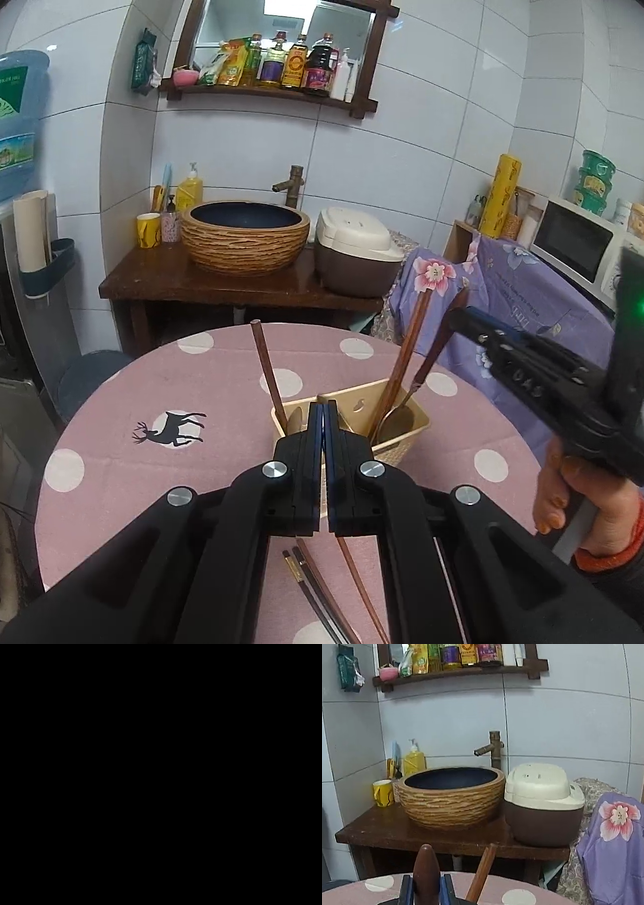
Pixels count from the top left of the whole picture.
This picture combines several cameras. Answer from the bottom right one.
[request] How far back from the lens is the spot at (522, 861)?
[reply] 29.4 in, roughly.
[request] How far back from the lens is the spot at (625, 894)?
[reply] 22.1 in, roughly.
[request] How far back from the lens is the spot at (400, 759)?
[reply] 44.5 in, roughly.
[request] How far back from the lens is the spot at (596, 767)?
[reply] 41.6 in, roughly.
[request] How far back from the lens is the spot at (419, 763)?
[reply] 42.8 in, roughly.
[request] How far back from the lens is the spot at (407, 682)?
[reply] 39.8 in, roughly.
